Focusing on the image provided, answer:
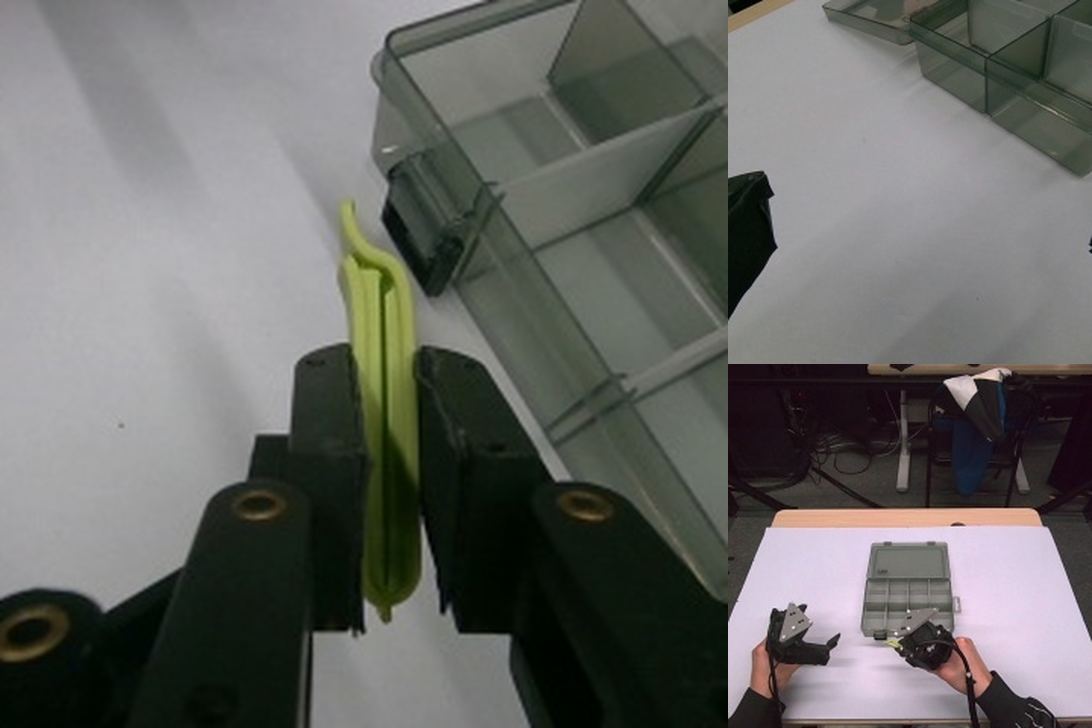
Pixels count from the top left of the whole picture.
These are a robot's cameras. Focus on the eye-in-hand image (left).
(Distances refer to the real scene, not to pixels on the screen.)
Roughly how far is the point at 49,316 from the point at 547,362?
0.406 feet

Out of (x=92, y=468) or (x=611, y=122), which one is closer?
(x=92, y=468)

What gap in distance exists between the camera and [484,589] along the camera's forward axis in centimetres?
7.9

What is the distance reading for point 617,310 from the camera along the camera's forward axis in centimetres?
18.2

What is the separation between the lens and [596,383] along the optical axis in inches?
5.21

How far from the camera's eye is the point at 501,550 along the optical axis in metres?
0.078

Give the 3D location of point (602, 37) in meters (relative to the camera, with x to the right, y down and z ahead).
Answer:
(0.063, -0.087, 0.179)

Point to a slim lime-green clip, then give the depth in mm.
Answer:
[380,398], 99 mm

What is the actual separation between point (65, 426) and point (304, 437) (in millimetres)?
103

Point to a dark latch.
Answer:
(423,231)

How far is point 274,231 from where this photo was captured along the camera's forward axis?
182mm

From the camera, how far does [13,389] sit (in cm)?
15.9

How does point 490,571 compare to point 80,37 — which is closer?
point 490,571

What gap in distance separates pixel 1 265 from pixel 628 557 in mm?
169

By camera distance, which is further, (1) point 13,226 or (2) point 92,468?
(1) point 13,226

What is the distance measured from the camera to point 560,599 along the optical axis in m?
0.063

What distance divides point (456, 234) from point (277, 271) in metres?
0.052

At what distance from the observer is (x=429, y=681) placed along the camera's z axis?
14.5 cm

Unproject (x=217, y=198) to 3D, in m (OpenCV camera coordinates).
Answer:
(-0.042, -0.047, 0.184)
